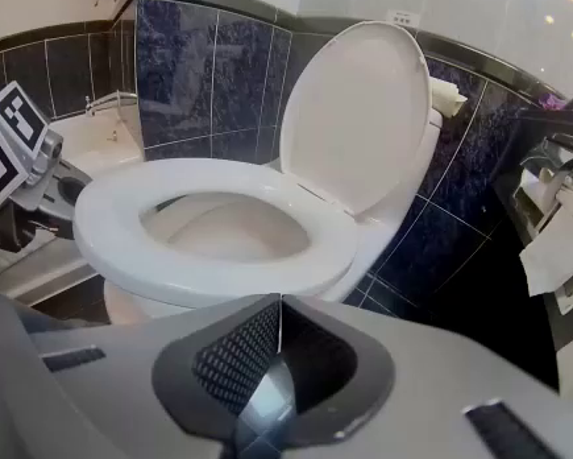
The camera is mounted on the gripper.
At what distance from the camera does pixel (223, 54) appear in meters? Roughly is fine. Reply in plain English. Along the camera's viewing axis, pixel (223, 54) is 0.45 m out.
In terms of distance to the camera, which is greater: pixel (220, 99) or pixel (435, 131)? Reply in plain English. Comparing pixel (220, 99) with pixel (435, 131), the object at greater depth is pixel (220, 99).
Does pixel (411, 268) or pixel (372, 86) sit farther from the camera? Reply in plain English. Of pixel (411, 268) and pixel (372, 86), the one sitting further away is pixel (411, 268).
Does pixel (378, 82) or pixel (420, 189) sit farther from the camera? Reply in plain English. Given pixel (378, 82) and pixel (420, 189), the farther one from the lens is pixel (420, 189).
Next, the distance between pixel (435, 131) and pixel (420, 189). Answer in meters. Roughly is fine. Reply in plain English. In the real scene, pixel (435, 131) and pixel (420, 189) are separated by 0.23 m, point to point.
Between pixel (411, 268) and pixel (378, 82), what's the distance in meters? Roughly is fine. Reply in plain English. Pixel (411, 268) and pixel (378, 82) sit about 0.67 m from each other.
I'd like to know the distance between pixel (223, 54) and pixel (372, 86). Answer in meters. Roughly is fine. Reply in plain English. The Euclidean distance from pixel (223, 54) to pixel (372, 86) measures 0.46 m.
